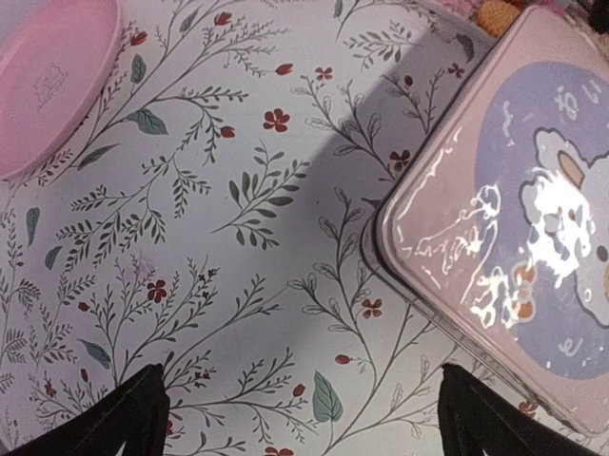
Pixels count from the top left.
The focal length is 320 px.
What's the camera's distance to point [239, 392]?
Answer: It's about 6.7 inches away.
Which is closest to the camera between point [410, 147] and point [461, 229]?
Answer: I'd say point [461, 229].
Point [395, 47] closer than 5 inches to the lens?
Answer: Nope
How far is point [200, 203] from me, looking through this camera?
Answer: It's 7.4 inches away.
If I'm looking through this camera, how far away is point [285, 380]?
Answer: Close to 6.6 inches.
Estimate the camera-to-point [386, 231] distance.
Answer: The depth is 4.5 inches.
